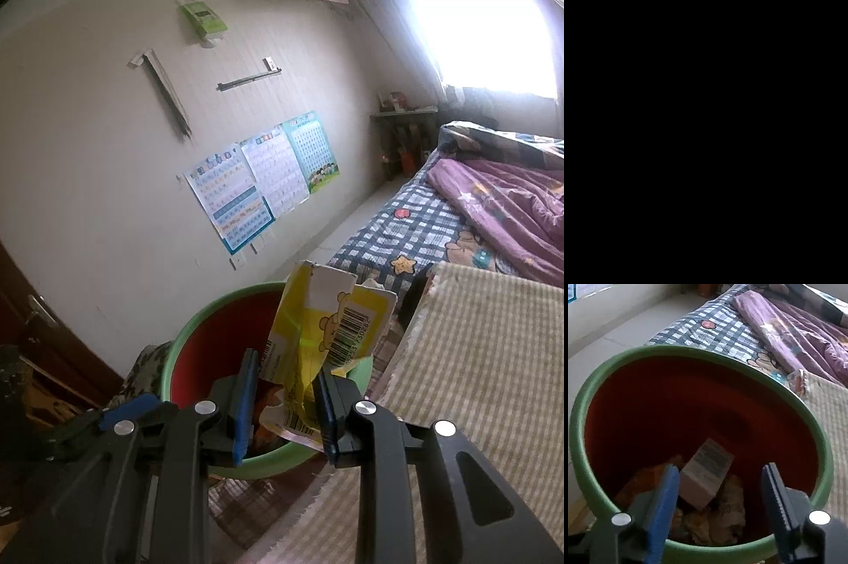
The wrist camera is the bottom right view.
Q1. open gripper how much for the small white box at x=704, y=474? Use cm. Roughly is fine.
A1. approximately 5 centimetres

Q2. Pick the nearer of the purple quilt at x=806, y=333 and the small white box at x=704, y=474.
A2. the small white box

